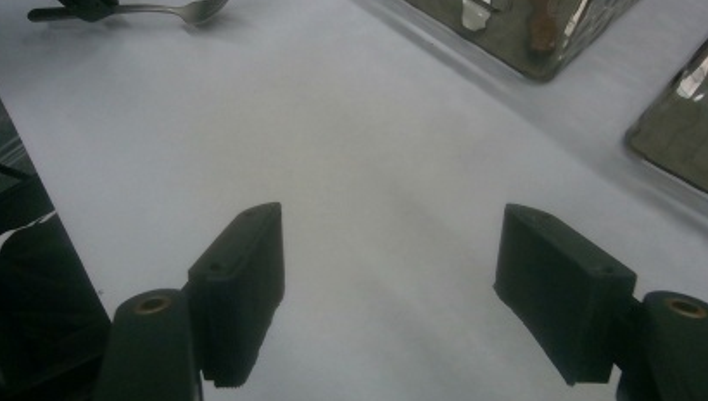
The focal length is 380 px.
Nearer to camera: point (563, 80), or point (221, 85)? That's point (563, 80).
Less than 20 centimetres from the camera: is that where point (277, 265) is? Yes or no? Yes
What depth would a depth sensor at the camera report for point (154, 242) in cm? Approximately 21.4 centimetres.
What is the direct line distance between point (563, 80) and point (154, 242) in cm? ~25.5 centimetres
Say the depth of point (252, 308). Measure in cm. Its depth is about 7.6 centimetres.
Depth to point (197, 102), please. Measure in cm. Approximately 25.3 centimetres.
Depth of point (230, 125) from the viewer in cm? I'd say 24.1 centimetres.
